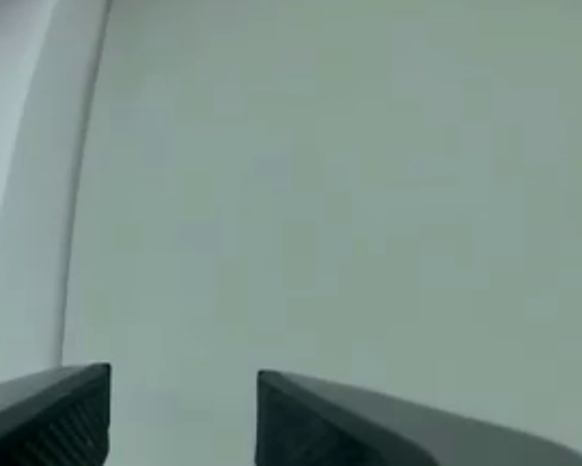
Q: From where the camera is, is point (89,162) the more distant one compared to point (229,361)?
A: yes
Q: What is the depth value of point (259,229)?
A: 608 mm
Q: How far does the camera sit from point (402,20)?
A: 622 mm
